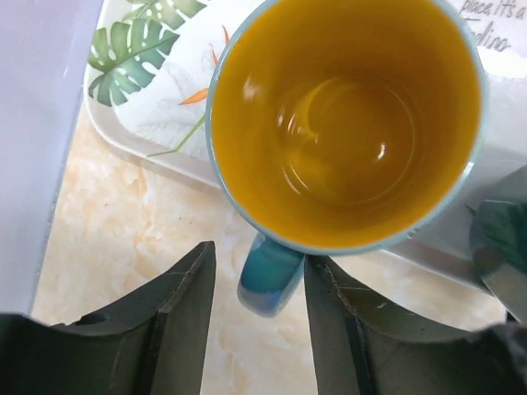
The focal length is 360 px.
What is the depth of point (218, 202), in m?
0.249
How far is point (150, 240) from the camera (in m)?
0.265
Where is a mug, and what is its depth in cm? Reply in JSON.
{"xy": [347, 97], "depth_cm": 16.0}
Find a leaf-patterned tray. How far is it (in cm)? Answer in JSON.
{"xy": [161, 37], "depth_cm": 24.8}
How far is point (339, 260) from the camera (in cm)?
23.1
